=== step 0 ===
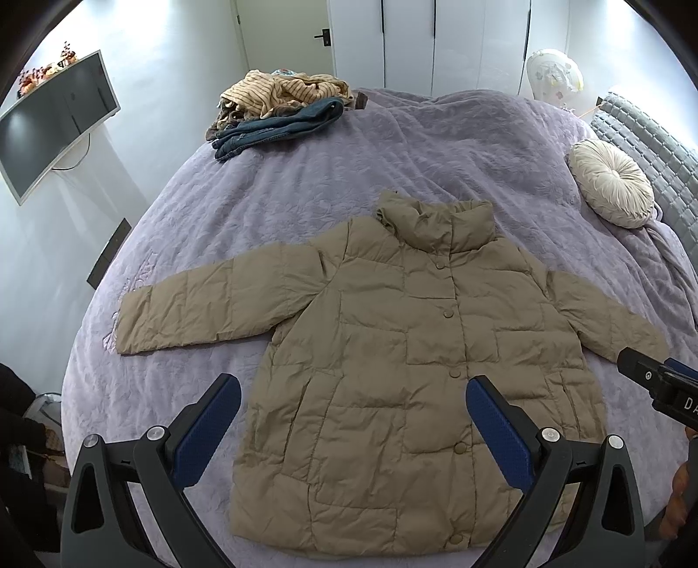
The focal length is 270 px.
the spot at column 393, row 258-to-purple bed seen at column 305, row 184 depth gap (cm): 15.3
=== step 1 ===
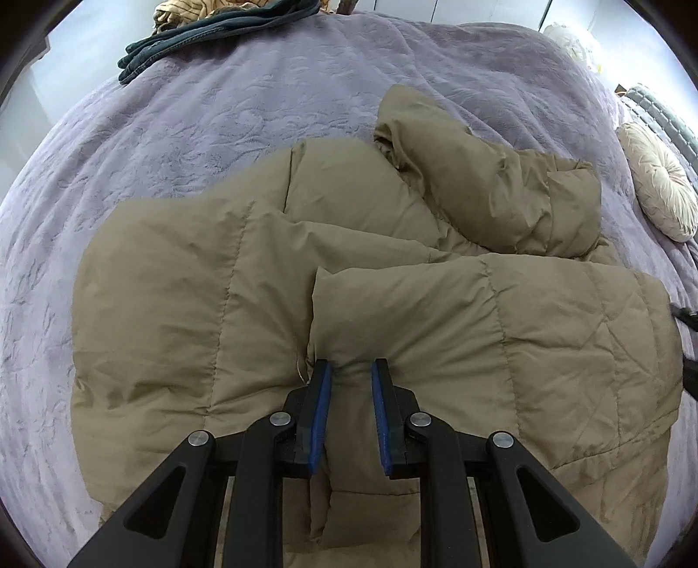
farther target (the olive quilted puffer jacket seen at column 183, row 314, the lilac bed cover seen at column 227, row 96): lilac bed cover
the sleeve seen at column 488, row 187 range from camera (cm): 14.0
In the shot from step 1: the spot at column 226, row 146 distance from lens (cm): 18.5
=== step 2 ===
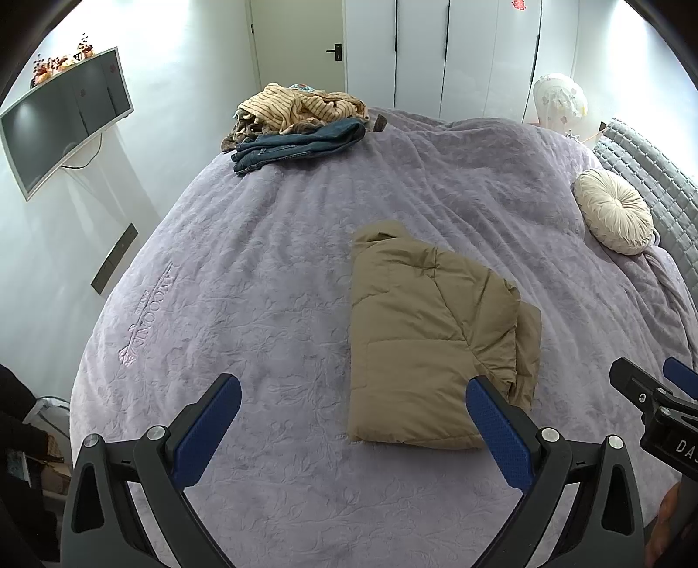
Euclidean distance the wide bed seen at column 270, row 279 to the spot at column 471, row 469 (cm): 47.1
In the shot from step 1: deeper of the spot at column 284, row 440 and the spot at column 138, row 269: spot at column 138, row 269
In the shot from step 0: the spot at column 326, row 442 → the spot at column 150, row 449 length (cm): 25.7
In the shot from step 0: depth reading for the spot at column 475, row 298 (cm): 40.0
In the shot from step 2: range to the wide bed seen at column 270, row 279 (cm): 49.8
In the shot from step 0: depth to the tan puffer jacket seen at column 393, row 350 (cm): 35.5
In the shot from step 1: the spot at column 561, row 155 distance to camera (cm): 27.2
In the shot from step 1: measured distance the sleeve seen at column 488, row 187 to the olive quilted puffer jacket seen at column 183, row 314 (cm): 17.5
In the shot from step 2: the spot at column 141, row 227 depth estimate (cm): 112.9
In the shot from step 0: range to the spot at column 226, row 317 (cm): 39.2
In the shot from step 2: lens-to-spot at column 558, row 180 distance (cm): 62.8
